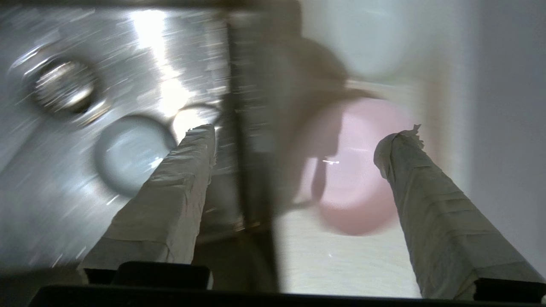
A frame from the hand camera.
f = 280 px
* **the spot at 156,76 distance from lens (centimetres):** 42
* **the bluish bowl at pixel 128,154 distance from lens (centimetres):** 43
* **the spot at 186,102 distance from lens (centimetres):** 44
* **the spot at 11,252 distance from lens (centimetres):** 41
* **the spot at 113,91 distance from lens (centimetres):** 41
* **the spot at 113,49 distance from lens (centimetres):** 40
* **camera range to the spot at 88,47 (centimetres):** 40
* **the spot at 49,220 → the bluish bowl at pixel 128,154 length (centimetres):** 16
